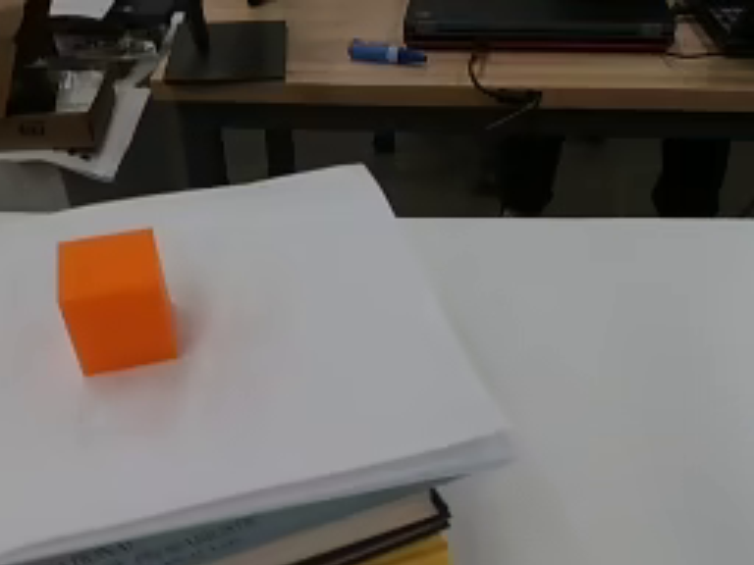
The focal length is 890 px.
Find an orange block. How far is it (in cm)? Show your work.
Pixel: (116, 301)
Endpoints: (64, 311), (165, 291)
Span in the image = sqrt((165 - 64)^2 + (311 - 291)^2) = 103 px
Physical span ≈ 3.9 cm
Distance = focal length * physical span / span in the image = 890 * 3.9 / 103 = 33.7 cm
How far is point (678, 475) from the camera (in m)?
0.523
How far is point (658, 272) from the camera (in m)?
0.660
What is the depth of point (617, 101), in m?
1.126
